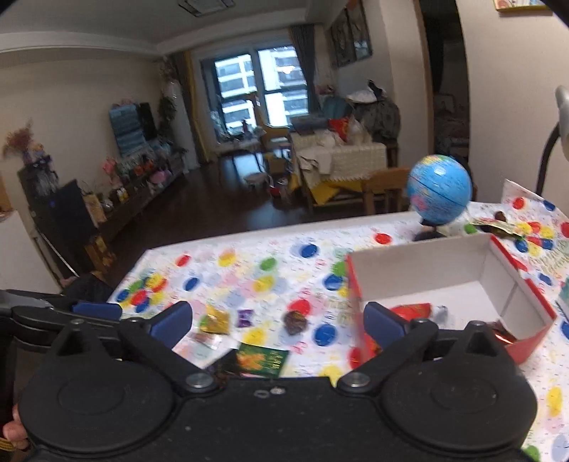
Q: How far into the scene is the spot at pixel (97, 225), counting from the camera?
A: That's 2.21 m.
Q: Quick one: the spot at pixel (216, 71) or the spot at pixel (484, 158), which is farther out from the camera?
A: Looks like the spot at pixel (216, 71).
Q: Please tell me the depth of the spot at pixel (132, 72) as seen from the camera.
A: 3.10 m, roughly.
